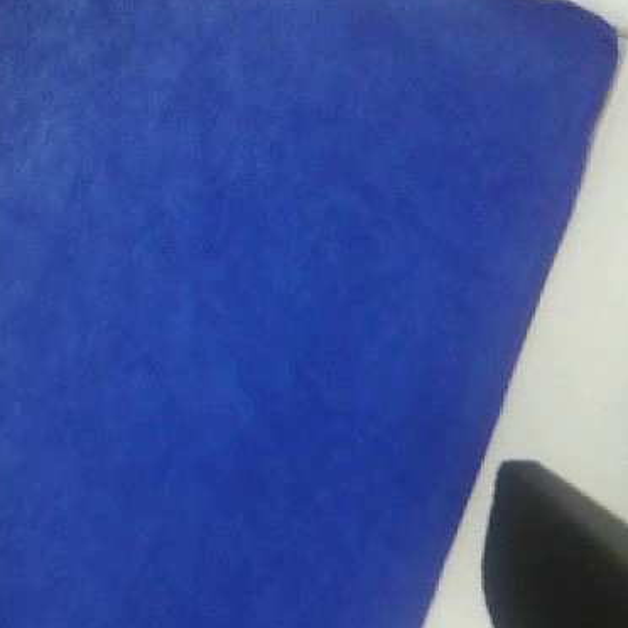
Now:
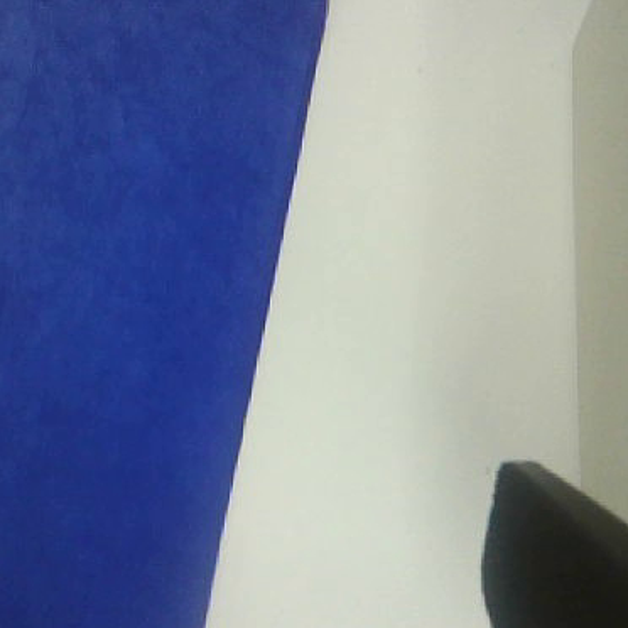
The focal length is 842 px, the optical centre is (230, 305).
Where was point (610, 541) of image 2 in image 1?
on the gripper
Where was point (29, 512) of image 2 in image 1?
out of view
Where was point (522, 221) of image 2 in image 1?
out of view
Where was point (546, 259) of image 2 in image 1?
out of view
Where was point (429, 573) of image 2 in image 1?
out of view
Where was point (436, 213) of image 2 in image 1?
out of view
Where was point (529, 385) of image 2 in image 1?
out of view
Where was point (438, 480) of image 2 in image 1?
out of view
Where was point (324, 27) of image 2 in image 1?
[574, 215]
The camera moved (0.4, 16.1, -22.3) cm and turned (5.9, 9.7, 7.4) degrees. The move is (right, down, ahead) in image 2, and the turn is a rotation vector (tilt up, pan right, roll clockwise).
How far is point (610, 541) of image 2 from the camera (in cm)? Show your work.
Match in image 1: it moves with the camera, so can't triangulate
Depth by eye ≈ 9.4 cm
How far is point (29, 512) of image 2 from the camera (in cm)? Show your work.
Match in image 1: out of view, so can't triangulate
Depth by eye ≈ 48.1 cm
